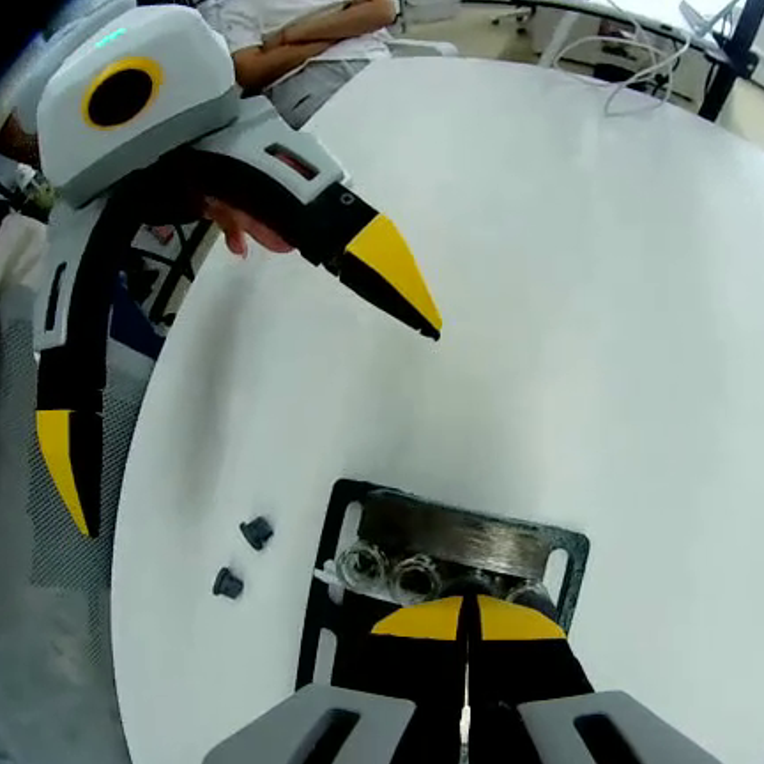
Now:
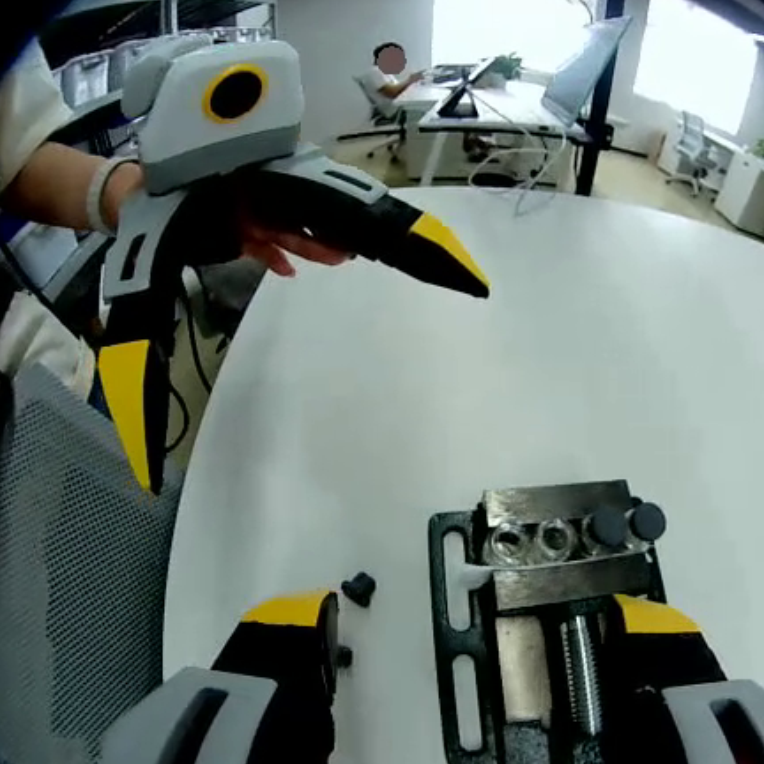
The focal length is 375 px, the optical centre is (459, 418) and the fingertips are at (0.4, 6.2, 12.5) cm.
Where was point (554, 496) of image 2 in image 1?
[448, 526]
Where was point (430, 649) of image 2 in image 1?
[302, 611]
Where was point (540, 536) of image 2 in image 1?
[399, 573]
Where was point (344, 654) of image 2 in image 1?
[234, 584]
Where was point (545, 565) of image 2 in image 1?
[389, 600]
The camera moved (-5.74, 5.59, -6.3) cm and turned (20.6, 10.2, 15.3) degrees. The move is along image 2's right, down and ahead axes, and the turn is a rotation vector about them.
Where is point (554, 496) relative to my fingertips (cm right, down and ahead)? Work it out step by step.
Match in image 1: (448, 526)
Lens distortion: small
Corrected for the turn = (448, 526) rotated by (-20.6, -10.2, -15.3) degrees = (428, 708)
Parallax in y = 708 − 496 = 212 px
Pixels from centre = 708 − 418 = 290 px
Depth = (focal length × move down − pixels from centre × move ahead) / parallax = (375 × 5.59 − 290 × (-6.3)) / 212 = (2096.25 − (-1827)) / 212 = 3923.25 / 212 = 18.5 cm
Right of the camera ≈ 4.9 cm
Down from the camera ≈ 4.0 cm
From the fingertips = (right, down, depth) − fingertips = (4.9, 4.0, 18.5) − (0.4, 6.2, 12.5) = (4.5, -2.2, 6.0) cm
Is that point where the fingertips would close? no
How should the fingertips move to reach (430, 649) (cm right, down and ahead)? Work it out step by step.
Match in image 1: (302, 611)
Lens distortion: too large to triangulate
Depth by eye ≈ 17.2 cm
Right of the camera ≈ -1.5 cm
Down from the camera ≈ 12.3 cm
From the fingertips = (right, down, depth) − fingertips = (-1.5, 12.3, 17.2) − (0.4, 6.2, 12.5) = (-1.9, 6.1, 4.7) cm
Is that point where the fingertips would close? no
